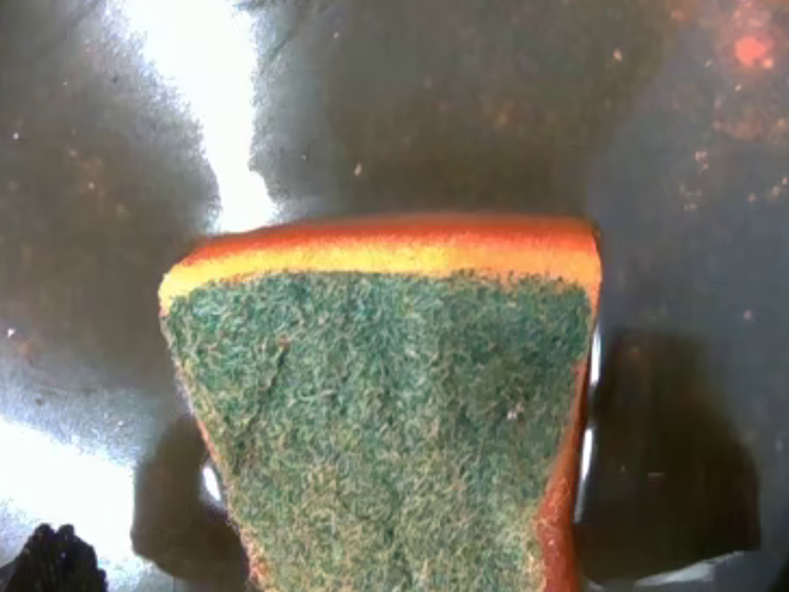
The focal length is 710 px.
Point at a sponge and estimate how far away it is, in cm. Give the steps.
Location: (378, 339)
Endpoints: (217, 466), (575, 466)
Apparent size = 575 - 217 = 358 px
Physical size: about 4.7 cm
Distance = focal length * physical size / apparent size = 710 * 4.7 / 358 = 9.3 cm
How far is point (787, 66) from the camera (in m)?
0.097
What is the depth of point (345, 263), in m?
0.086
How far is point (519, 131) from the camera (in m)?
0.100
